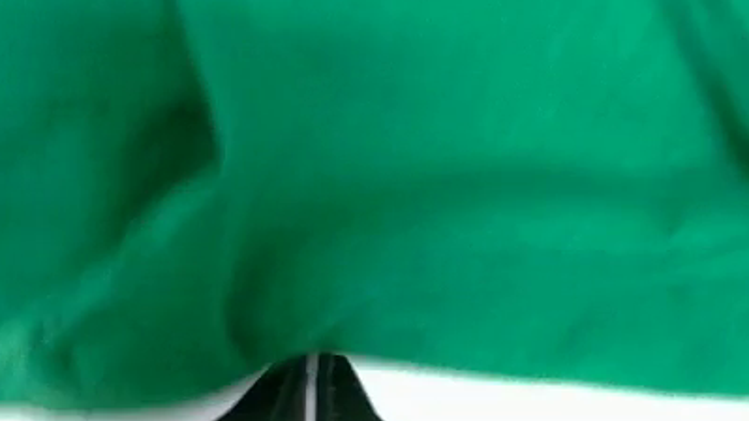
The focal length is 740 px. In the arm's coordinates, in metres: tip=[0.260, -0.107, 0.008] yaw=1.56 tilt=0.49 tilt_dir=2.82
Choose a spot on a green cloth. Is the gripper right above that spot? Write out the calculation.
Green cloth: pixel (520, 102)
Where the gripper would land: (310, 370)
Offset right in the picture ≈ 0.037 m
Offset up in the picture ≈ 0.053 m
Picture right, in the arm's axes = (cos(yaw), sin(yaw)) = (cos(1.56), sin(1.56)) = (0.011, 1.000)
Picture up, in the arm's axes = (-sin(yaw), cos(yaw)) = (-1.000, 0.011)
Move = offset right * picture right + offset up * picture up = 0.037 * (0.011, 1.000) + 0.053 * (-1.000, 0.011) = (-0.053, 0.038) m
New position = tip + move = (0.260, -0.107) + (-0.053, 0.038) = (0.207, -0.069) m
Distance to move = sqrt((-0.053)^2 + 0.038^2) = 0.065 m
Lined up (within 0.02 m)? 0.065 >= 0.02, so no
